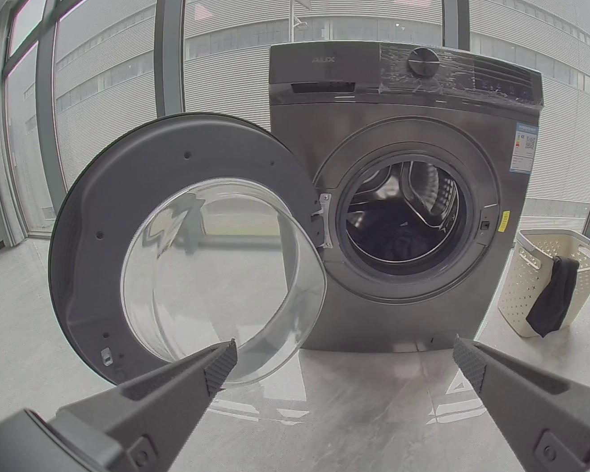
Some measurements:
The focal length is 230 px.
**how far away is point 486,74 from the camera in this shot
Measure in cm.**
About 28.7 centimeters.

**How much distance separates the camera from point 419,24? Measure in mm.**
About 764 millimeters.

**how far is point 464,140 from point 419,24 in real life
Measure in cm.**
About 97.7 centimeters.

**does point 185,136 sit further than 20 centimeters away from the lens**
Yes.

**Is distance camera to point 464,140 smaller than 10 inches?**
No.

